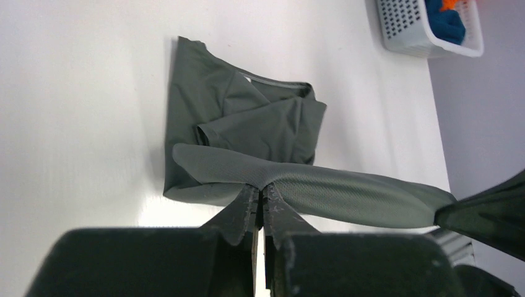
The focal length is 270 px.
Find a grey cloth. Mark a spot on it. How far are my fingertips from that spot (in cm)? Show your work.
Where the fingertips would meet: at (260, 184), depth ≈ 14.9 cm
Grey cloth: at (360, 198), depth ≈ 18.5 cm
Ahead = object depth - fingertip depth = 18.5 - 14.9 = 3.6 cm
Right of the fingertips ≈ 6.9 cm
Down from the fingertips ≈ 1.4 cm
Straight-line distance = sqrt(ahead^2 + right^2 + down^2) = sqrt(3.6^2 + 6.9^2 + 1.4^2) = 7.9 cm
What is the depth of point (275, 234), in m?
0.075
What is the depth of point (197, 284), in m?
0.031
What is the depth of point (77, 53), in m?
0.268
